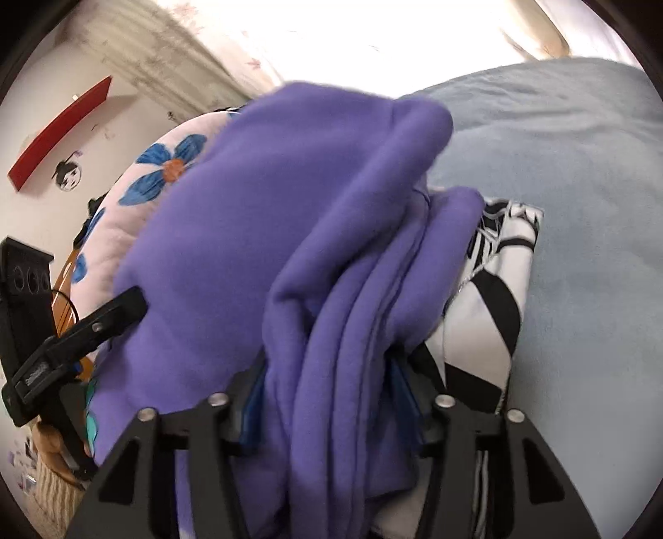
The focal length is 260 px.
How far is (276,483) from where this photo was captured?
2.43 inches

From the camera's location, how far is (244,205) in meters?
0.10

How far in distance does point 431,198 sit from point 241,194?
0.345ft

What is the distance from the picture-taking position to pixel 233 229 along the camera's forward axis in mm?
97

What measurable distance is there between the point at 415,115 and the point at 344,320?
0.299 feet

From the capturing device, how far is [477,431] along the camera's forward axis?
0.06m

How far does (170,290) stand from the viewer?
9.4 centimetres

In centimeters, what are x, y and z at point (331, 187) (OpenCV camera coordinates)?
(0.0, -3.9, 9.6)

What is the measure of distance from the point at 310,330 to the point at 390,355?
33mm

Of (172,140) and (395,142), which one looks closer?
(395,142)

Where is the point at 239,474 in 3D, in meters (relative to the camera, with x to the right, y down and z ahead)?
(-0.030, 0.062, 0.062)

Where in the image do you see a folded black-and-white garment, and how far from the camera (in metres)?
(493,298), 0.093 metres

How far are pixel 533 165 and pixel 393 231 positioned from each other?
292 mm

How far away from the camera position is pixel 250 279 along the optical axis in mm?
93

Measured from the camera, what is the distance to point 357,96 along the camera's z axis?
0.10 m

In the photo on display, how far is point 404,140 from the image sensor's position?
3.48 inches

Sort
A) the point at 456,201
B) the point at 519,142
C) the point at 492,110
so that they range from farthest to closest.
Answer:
1. the point at 492,110
2. the point at 519,142
3. the point at 456,201

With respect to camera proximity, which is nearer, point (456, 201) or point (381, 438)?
point (381, 438)
